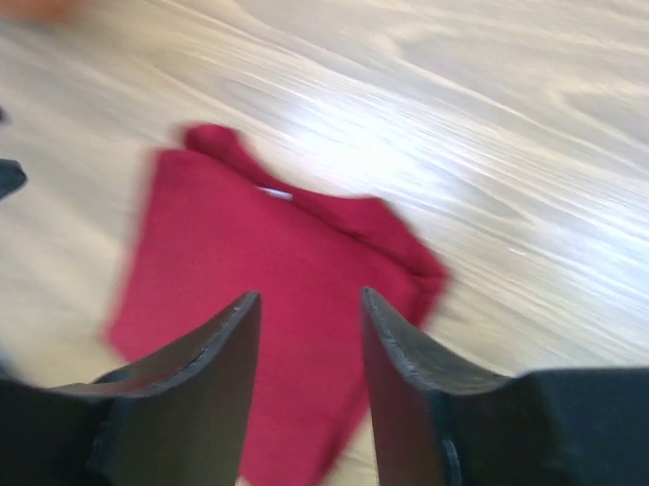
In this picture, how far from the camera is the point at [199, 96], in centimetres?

roughly 35.2 centimetres

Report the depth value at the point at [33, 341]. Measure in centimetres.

roughly 47.0 centimetres

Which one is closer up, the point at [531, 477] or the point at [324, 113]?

the point at [531, 477]

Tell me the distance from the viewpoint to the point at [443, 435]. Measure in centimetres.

roughly 5.0 centimetres

